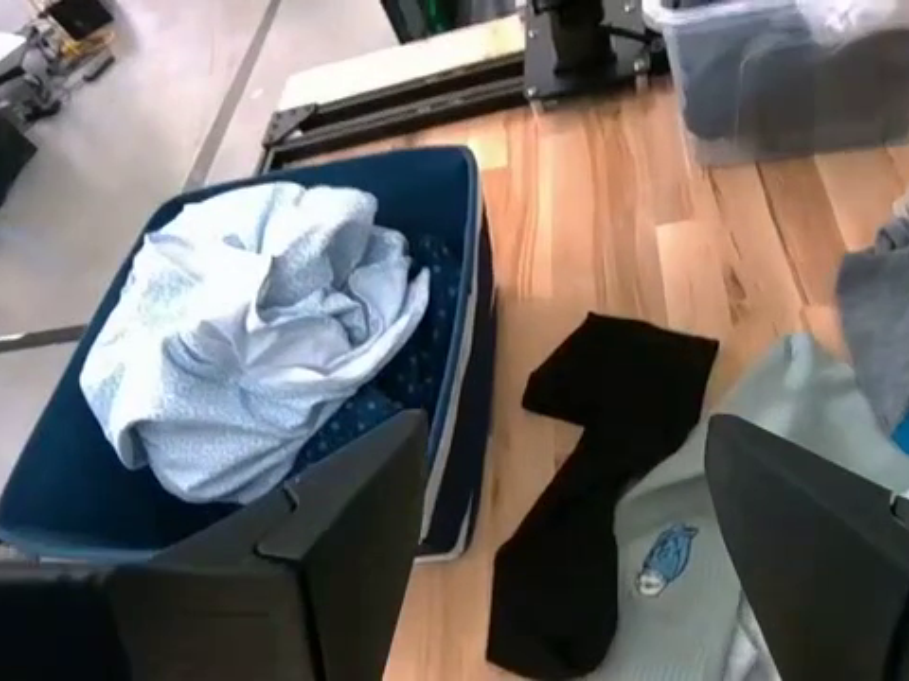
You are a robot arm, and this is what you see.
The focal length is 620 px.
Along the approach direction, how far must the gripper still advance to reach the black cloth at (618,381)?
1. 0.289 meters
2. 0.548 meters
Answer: 1
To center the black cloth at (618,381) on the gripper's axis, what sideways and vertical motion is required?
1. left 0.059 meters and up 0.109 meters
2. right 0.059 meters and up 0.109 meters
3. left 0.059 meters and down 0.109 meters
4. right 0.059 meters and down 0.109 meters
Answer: 4
